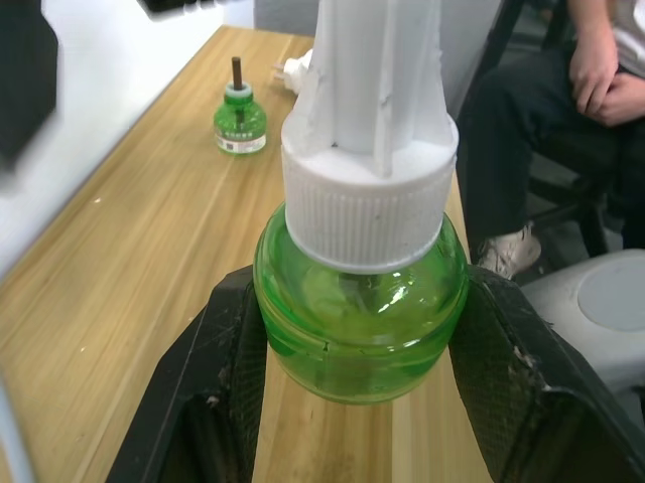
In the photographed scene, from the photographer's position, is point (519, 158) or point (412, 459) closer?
point (412, 459)

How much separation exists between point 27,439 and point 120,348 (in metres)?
0.049

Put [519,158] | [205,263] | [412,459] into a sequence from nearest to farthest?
[412,459]
[205,263]
[519,158]

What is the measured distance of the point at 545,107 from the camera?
816 mm

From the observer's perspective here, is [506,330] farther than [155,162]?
No

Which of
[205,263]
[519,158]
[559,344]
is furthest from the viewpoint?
[519,158]

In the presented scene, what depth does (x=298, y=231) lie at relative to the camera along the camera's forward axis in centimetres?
6.3

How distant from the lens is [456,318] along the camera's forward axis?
0.247 feet

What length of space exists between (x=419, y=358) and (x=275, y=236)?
0.035 metres

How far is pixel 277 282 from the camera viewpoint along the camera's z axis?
0.071 m

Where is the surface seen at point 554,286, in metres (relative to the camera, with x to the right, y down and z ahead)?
(0.181, 0.035, 0.303)

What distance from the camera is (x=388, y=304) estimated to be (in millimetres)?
67

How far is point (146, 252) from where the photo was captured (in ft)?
0.784

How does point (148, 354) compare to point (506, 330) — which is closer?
point (506, 330)

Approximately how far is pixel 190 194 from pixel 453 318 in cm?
24.0

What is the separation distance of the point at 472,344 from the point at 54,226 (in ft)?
0.854

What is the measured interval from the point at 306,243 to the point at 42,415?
0.584ft

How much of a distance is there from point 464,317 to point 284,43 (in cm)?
49.2

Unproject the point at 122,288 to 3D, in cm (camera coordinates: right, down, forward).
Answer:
(-11.1, 2.6, 22.0)

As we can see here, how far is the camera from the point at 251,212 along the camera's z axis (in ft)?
0.890

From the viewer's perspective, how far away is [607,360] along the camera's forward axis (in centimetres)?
25.6

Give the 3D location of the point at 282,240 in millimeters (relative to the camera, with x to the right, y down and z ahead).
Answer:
(-7, 0, 71)

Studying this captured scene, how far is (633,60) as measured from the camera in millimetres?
722
